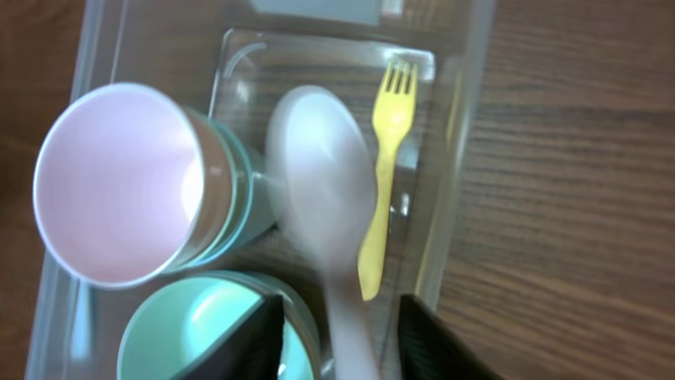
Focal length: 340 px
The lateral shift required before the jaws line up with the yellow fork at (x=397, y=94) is 0.039 meters right.
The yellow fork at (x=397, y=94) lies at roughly 0.221 meters from the camera.
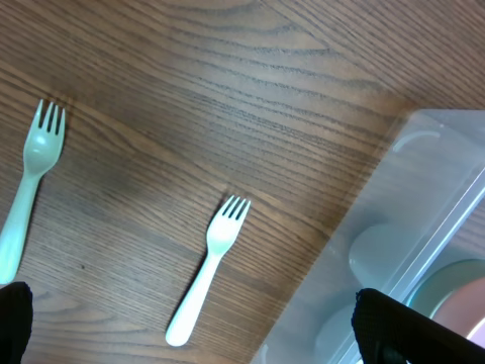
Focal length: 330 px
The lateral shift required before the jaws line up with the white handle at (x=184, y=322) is 0.009 meters left.
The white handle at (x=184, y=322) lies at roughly 0.298 meters from the camera.
